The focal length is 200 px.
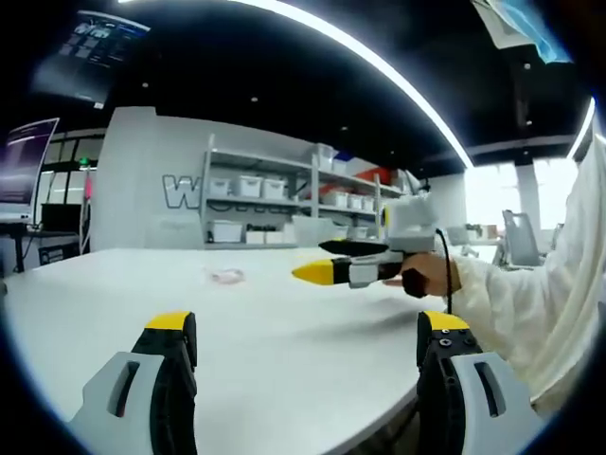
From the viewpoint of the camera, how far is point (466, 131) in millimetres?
2697

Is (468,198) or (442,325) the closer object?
(442,325)

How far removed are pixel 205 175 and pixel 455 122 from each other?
4.272 m

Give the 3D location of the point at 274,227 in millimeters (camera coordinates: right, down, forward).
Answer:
(-453, 2, 2753)

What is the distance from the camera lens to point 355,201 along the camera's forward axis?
315.3 cm

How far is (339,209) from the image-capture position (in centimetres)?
294.6

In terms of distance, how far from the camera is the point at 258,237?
2377 millimetres

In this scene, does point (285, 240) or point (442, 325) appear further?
point (285, 240)

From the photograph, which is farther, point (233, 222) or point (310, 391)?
point (233, 222)

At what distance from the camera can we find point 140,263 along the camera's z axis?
0.517 m

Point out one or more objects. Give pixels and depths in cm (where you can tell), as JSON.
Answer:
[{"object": "monitor", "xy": [24, 176]}, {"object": "small clear resealable bag", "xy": [226, 276]}, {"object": "white table", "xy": [284, 322], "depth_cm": 25.0}]

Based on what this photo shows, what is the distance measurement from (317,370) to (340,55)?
2.824m

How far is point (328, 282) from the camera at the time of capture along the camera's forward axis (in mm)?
224

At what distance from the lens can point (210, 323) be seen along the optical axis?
219mm

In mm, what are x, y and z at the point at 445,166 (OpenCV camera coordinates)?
(3341, -1457, 3838)

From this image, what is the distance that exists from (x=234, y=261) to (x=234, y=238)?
1730 millimetres

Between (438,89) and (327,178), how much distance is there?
93.73 inches

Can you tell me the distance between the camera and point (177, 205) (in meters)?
2.204
